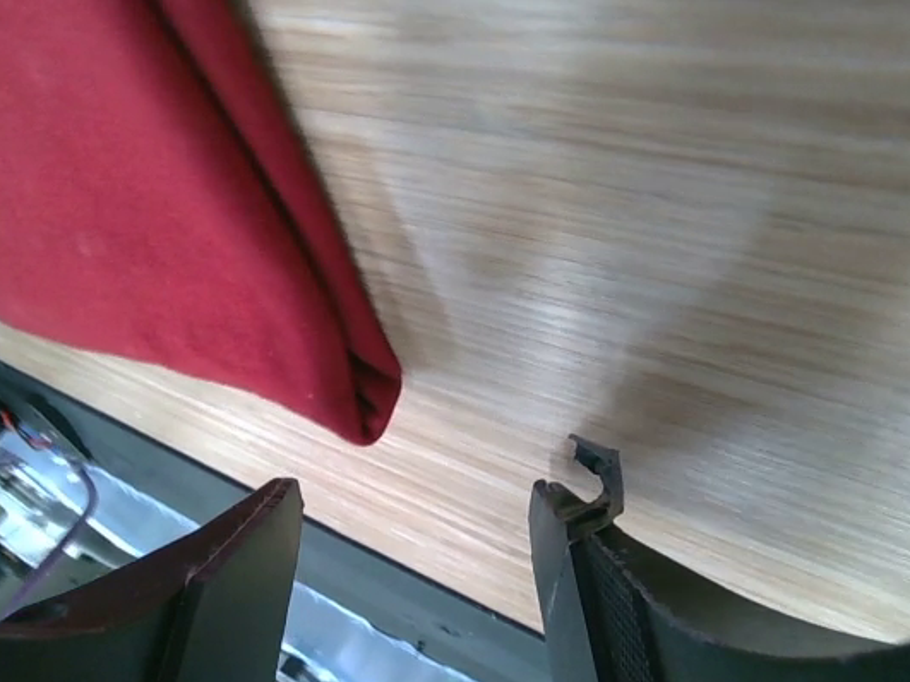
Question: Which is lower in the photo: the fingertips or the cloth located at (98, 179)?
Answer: the fingertips

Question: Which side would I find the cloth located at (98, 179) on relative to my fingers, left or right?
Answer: left

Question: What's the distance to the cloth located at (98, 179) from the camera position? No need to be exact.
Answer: 13 centimeters

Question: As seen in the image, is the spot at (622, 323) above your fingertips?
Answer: yes

